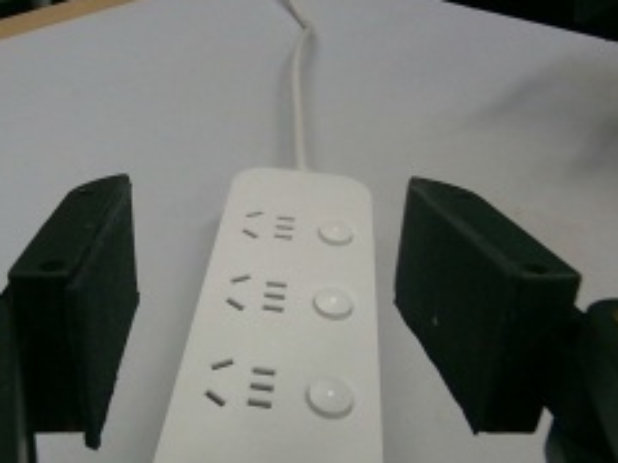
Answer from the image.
From the lens, the strip at (277, 363) is about 19.2 centimetres away.
Seen from the camera, pixel (99, 272) lies at a depth of 8.3 centimetres.
The depth of pixel (298, 213) is 25.9 centimetres.
In the comparison between pixel (334, 133) and pixel (523, 337), the closer to the camera is pixel (523, 337).
Measured from the camera, pixel (179, 200) is 30.9 centimetres away.
Of pixel (557, 241) and pixel (497, 441), the more distant from the viewpoint is pixel (557, 241).
From the strip at (277, 363) to pixel (334, 133) it is 22.3 centimetres.
